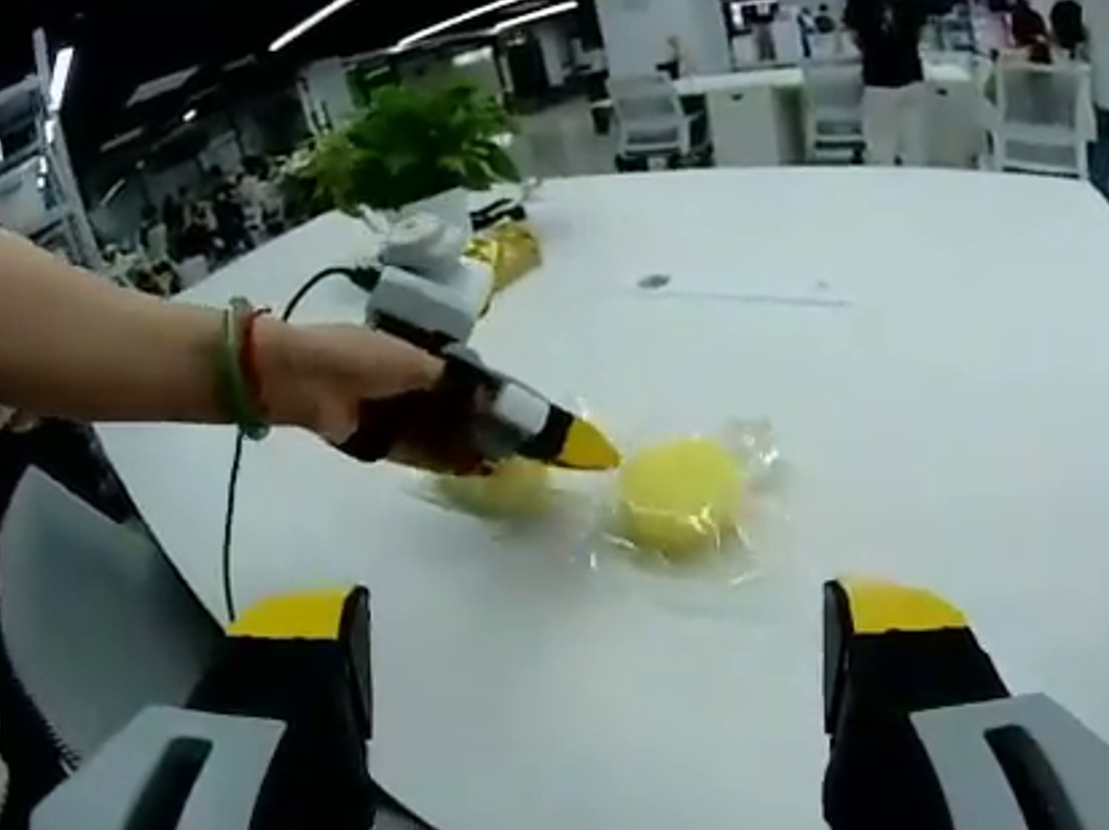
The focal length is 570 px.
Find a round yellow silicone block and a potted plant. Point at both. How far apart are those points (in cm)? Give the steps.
Round yellow silicone block: at (678, 492), depth ≈ 33.8 cm
Potted plant: at (420, 149), depth ≈ 86.6 cm
Offset across the image ≈ 53.2 cm
Depth offset = 86.6 - 33.8 = 52.8 cm
Straight-line distance = √(offset across the image² + depth offset²) = √(53.2² + 52.8²) = 75.0 cm
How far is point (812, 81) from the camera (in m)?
2.890
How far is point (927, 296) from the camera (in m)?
0.542
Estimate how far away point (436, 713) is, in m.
0.265
